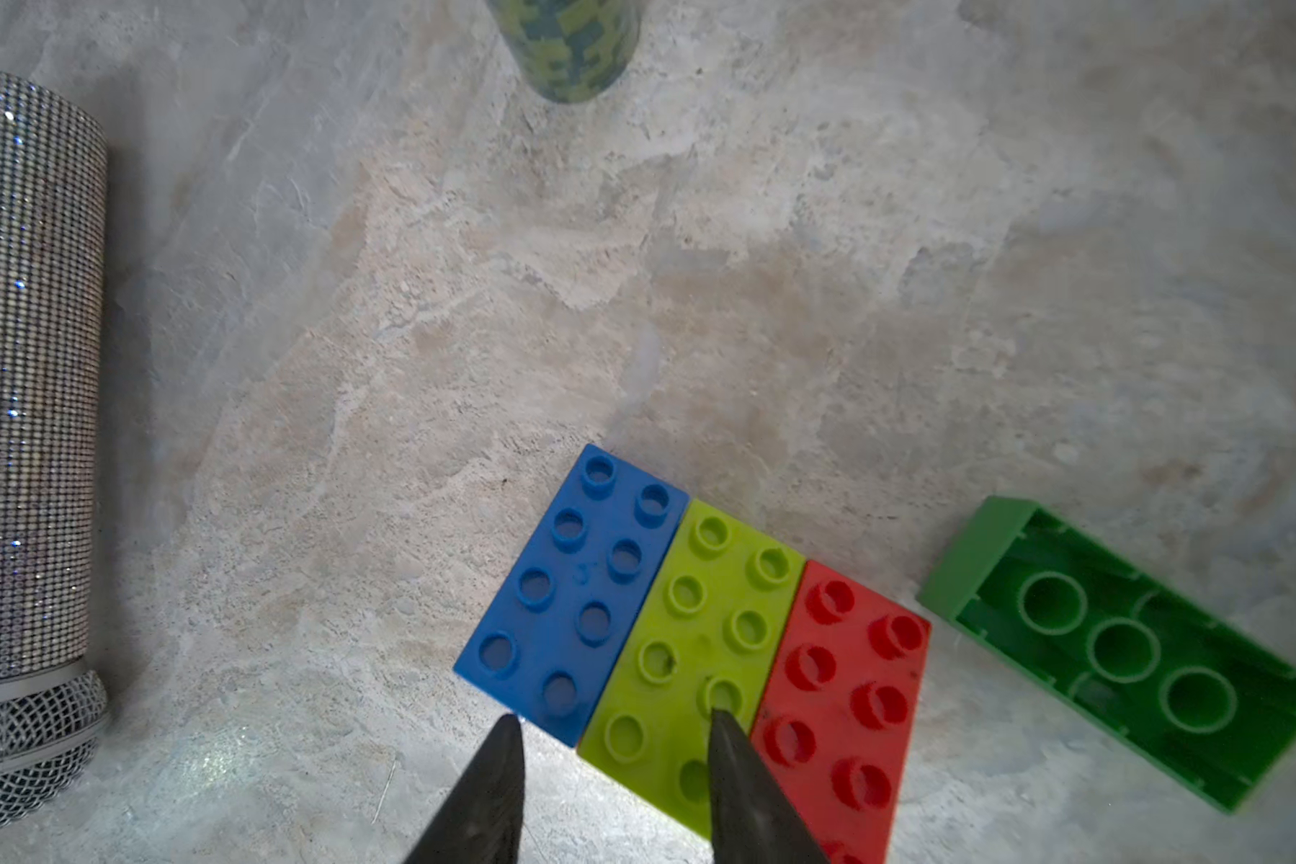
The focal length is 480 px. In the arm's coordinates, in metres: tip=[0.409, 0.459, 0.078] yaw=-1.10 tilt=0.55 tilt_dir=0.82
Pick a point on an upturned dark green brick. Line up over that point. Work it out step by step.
Upturned dark green brick: at (1120, 652)
Going straight down, the gripper lands at: (618, 717)
Offset right in the image ≈ 0.103 m
Offset up in the image ≈ 0.014 m
Image right, in the arm's axes = (cos(yaw), sin(yaw)) = (cos(-1.10), sin(-1.10)) = (0.454, -0.891)
Image up, in the arm's axes = (-sin(yaw), cos(yaw)) = (0.891, 0.454)
Move = offset right × image right + offset up × image up = 0.103 × (0.454, -0.891) + 0.014 × (0.891, 0.454) = (0.059, -0.085) m
New position = tip + move = (0.409, 0.459) + (0.059, -0.085) = (0.468, 0.374) m
Length of the move = √(0.059² + (-0.085)²) = 0.103 m
Lined up before the move (within 0.02 m)? 0.103 ≥ 0.02, so no
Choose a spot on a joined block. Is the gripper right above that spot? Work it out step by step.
Joined block: at (685, 659)
Going straight down, the gripper lands at: (618, 717)
Offset right in the image ≈ 0.013 m
Offset up in the image ≈ 0.009 m
Image right, in the arm's axes = (cos(yaw), sin(yaw)) = (cos(-1.10), sin(-1.10)) = (0.454, -0.891)
Image up, in the arm's axes = (-sin(yaw), cos(yaw)) = (0.891, 0.454)
Move = offset right × image right + offset up × image up = 0.013 × (0.454, -0.891) + 0.009 × (0.891, 0.454) = (0.014, -0.007) m
New position = tip + move = (0.409, 0.459) + (0.014, -0.007) = (0.423, 0.452) m
Length of the move = √(0.014² + (-0.007)²) = 0.016 m
Lined up (within 0.02 m)? 0.016 < 0.02, so yes
